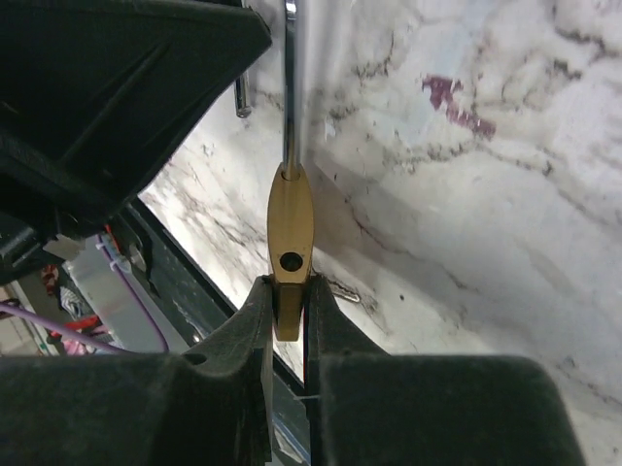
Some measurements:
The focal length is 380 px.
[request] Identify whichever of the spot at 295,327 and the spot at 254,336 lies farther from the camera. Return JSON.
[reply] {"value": "spot at 295,327"}
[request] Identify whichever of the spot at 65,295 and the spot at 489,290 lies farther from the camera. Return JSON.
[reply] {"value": "spot at 65,295"}
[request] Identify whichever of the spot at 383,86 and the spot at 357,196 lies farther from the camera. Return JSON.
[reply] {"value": "spot at 357,196"}
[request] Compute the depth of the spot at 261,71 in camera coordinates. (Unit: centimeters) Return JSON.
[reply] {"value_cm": 15.7}
